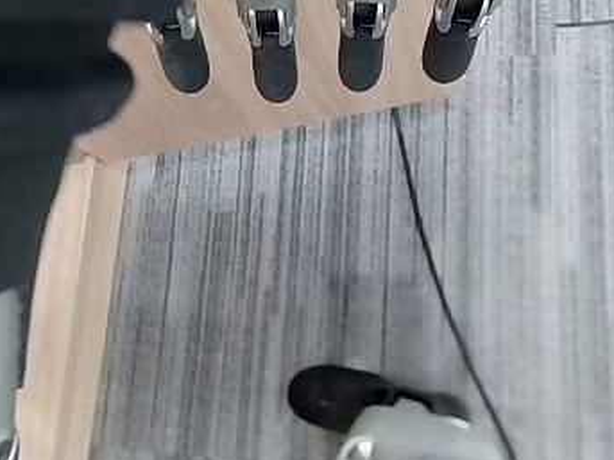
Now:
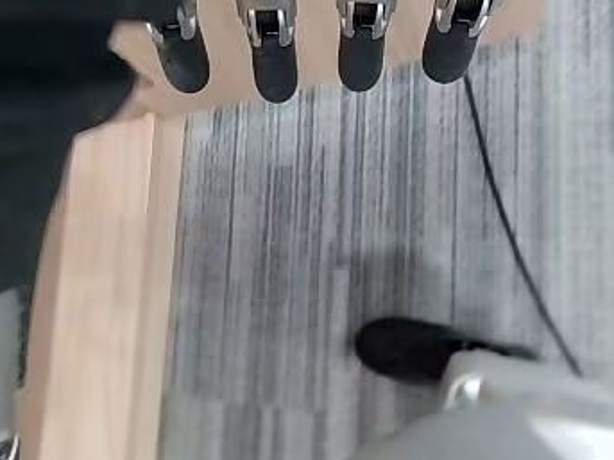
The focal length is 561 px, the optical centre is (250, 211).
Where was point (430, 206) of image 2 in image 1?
[363, 255]
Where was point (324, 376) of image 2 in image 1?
[256, 426]
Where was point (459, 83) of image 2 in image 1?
[393, 136]
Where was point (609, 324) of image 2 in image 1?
[530, 375]
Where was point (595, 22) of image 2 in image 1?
[516, 83]
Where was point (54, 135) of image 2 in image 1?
on the gripper
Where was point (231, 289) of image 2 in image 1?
[167, 334]
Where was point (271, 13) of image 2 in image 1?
on the gripper
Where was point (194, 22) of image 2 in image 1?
on the gripper
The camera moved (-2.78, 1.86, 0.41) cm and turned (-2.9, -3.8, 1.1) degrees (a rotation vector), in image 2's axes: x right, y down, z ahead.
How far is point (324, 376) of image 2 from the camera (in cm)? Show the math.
Match in image 1: (256, 426)
Lens distortion: small
Without the rotation = (256, 426) rotated by (2.9, 3.8, -1.1) degrees = (297, 394)
Parallax in x = 297 - 324 = -27 px
Pixels from centre = 297 - 250 = 47 px
Depth = (focal length * move right - pixels from centre * move ahead) / parallax = (561 * (-2.78) - 47 * 0.41) / (-27) = (-1559.58 - 19.27) / (-27) = -1578.85 / (-27) = 58.5 cm
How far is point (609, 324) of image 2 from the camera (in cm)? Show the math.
Match in image 1: (530, 375)
Lens distortion: small
Without the rotation = (530, 375) rotated by (2.9, 3.8, -1.1) degrees = (577, 344)
Parallax in x = 577 - 609 = -32 px
Pixels from centre = 577 - 250 = 327 px
Depth = (focal length * move right - pixels from centre * move ahead) / parallax = (561 * (-2.78) - 327 * 0.41) / (-32) = (-1559.58 - 134.07) / (-32) = -1693.65 / (-32) = 52.9 cm
